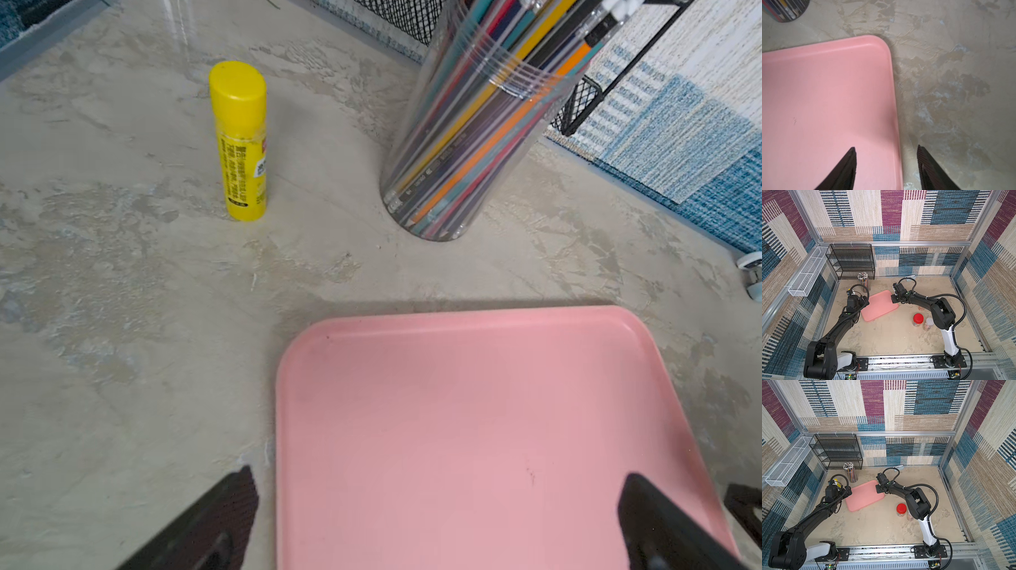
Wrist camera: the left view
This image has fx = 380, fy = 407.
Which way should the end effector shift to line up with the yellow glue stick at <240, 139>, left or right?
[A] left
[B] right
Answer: [A]
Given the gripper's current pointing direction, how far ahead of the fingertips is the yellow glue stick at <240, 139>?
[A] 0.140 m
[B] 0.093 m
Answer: [A]
